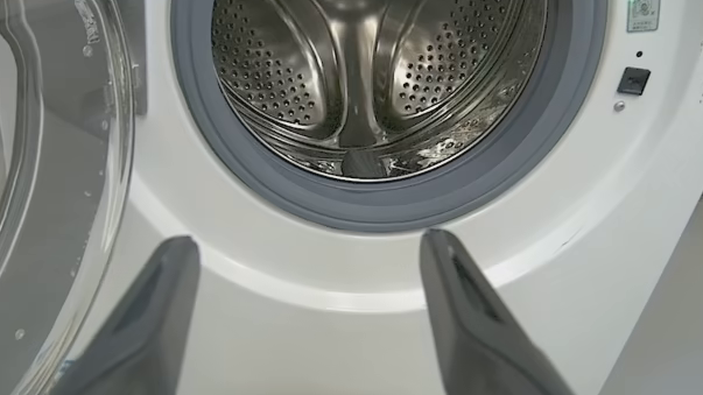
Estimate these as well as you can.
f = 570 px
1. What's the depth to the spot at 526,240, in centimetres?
Roughly 52.3 centimetres
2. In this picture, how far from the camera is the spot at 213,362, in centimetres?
Roughly 54.5 centimetres
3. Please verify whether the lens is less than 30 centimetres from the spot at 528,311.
No
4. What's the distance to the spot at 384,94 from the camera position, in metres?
Roughly 0.759 metres
